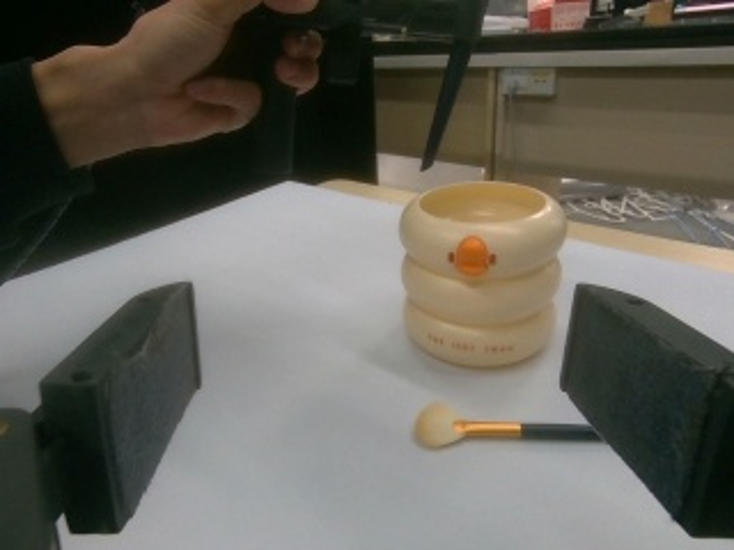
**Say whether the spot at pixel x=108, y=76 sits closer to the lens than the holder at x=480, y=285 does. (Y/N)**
Y

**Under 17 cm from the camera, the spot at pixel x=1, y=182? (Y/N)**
N

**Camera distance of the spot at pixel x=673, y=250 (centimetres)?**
51.2 cm

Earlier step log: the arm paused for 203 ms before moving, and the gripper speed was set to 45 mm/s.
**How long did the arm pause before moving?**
The arm paused for 203 ms before moving.

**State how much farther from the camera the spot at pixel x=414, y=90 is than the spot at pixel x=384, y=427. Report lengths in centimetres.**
196.4 cm

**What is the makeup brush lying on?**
The makeup brush is lying on the white table surface.

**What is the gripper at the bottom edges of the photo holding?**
The gripper's jaws are open and it isn't holding anything.

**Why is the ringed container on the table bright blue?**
The ringed container isn't blue; it is a cream or pale yellow colour.

